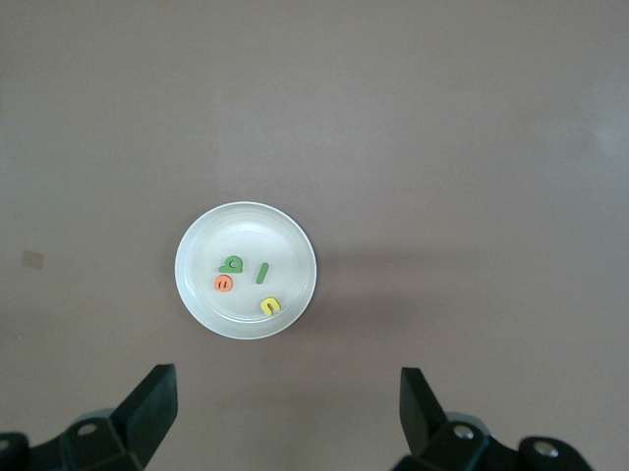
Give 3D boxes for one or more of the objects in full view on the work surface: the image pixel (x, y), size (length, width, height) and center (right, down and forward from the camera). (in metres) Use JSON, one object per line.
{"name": "white plate", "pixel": [244, 270], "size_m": [0.194, 0.193, 0.020], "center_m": [-0.098, 0.051, 0.550]}

